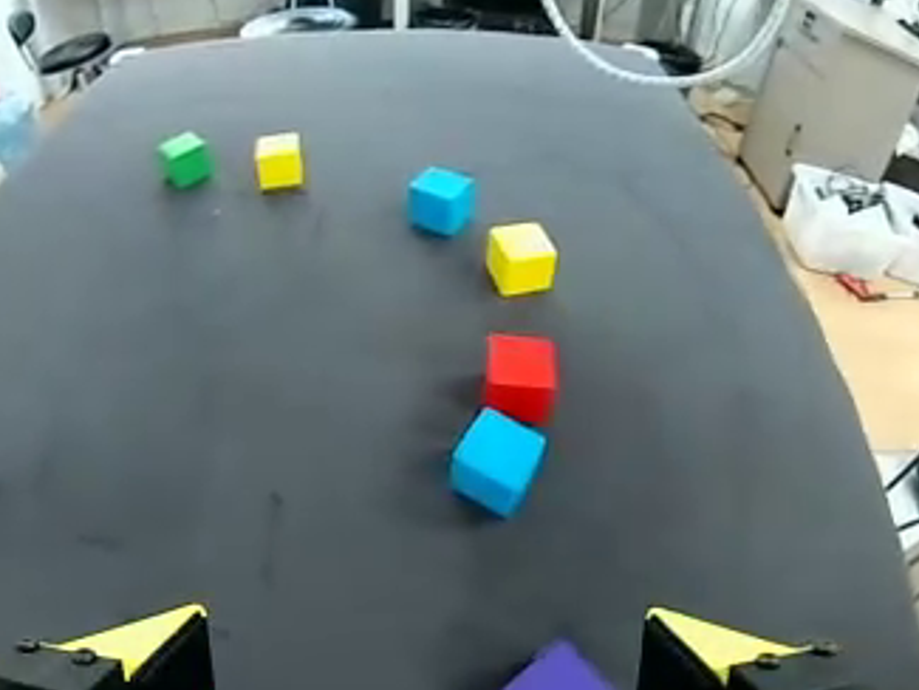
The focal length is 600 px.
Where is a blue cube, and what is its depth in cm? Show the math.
Position in the image: (499, 456)
Edge pixels: (475, 502), (515, 421)
Size in the image = sqrt((515 - 475)^2 + (502 - 421)^2) = 90 px
Physical size: about 3.9 cm
Distance = focal length * physical size / size in the image = 600 * 3.9 / 90 = 26.0 cm
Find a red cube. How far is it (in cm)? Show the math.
Position in the image: (518, 360)
Edge pixels: (484, 377), (555, 382)
Size in the image = sqrt((555 - 484)^2 + (382 - 377)^2) = 71 px
Physical size: about 3.3 cm
Distance = focal length * physical size / size in the image = 600 * 3.3 / 71 = 27.9 cm
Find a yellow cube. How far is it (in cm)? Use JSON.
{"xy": [524, 258], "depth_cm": 32.2}
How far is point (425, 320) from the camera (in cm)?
33.1
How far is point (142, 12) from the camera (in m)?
2.424
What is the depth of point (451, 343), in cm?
32.1
